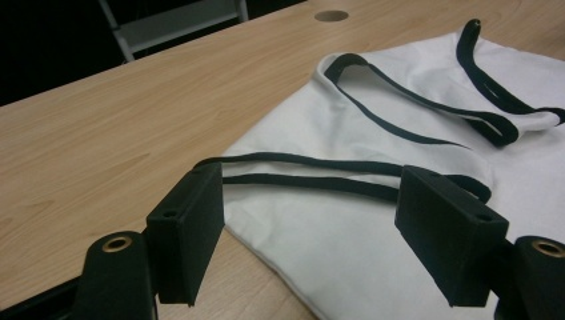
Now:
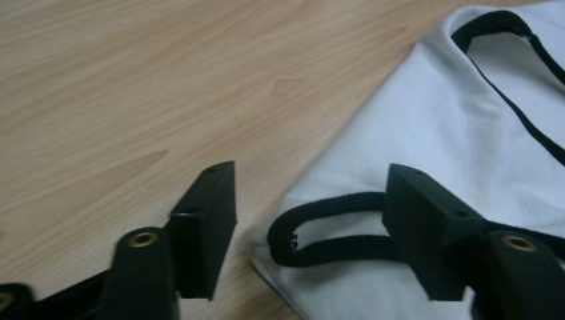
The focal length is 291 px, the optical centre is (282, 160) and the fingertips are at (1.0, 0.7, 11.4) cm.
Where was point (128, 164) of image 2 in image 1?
[125, 163]
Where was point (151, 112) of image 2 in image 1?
[141, 136]
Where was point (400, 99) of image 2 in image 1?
[290, 109]
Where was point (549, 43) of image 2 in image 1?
[387, 69]
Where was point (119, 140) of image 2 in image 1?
[121, 152]
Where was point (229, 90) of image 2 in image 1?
[190, 119]
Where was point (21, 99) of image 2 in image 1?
[66, 139]
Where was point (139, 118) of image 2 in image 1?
[134, 140]
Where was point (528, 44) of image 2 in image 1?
[372, 70]
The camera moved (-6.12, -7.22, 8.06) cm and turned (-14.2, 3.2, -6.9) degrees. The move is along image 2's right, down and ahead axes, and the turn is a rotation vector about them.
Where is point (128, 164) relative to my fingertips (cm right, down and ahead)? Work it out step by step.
Match in image 1: (125, 163)
Lens distortion: small
Without the rotation = (125, 163) rotated by (14.2, -3.2, 6.9) degrees = (102, 67)
Parallax in y = 67 - 164 = -97 px
Pixels from centre = 67 - 160 = -93 px
Depth = (focal length × move down - pixels from centre × move ahead) / parallax = (291 × (-7.22) - (-93) × 8.06) / (-97) = (-2101.02 - (-749.58)) / (-97) = -1351.44 / (-97) = 13.9 cm
Right of the camera = (x - centre x) × depth / focal length = (128 - 282) × 13.9 / 291 = -7.4 cm
Down from the camera = (y - centre y) × depth / focal length = (164 - 160) × 13.9 / 291 = 0.2 cm
From the fingertips = (right, down, depth) - fingertips = (-7.4, 0.2, 13.9) - (1.0, 0.7, 11.4) = (-8.4, -0.5, 2.5) cm
Between the fingers? no
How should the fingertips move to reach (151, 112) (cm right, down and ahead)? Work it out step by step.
Match in image 1: (141, 136)
Lens distortion: small
Without the rotation = (141, 136) rotated by (14.2, -3.2, 6.9) degrees = (120, 39)
Parallax in y = 39 - 112 = -73 px
Pixels from centre = 39 - 160 = -121 px
Depth = (focal length × move down - pixels from centre × move ahead) / parallax = (291 × (-7.22) - (-121) × 8.06) / (-73) = (-2101.02 - (-975.26)) / (-73) = -1125.76 / (-73) = 15.4 cm
Right of the camera = (x - centre x) × depth / focal length = (151 - 282) × 15.4 / 291 = -6.9 cm
Down from the camera = (y - centre y) × depth / focal length = (112 - 160) × 15.4 / 291 = -2.5 cm
From the fingertips = (right, down, depth) - fingertips = (-6.9, -2.5, 15.4) - (1.0, 0.7, 11.4) = (-7.9, -3.2, 4.0) cm
Between the fingers? no
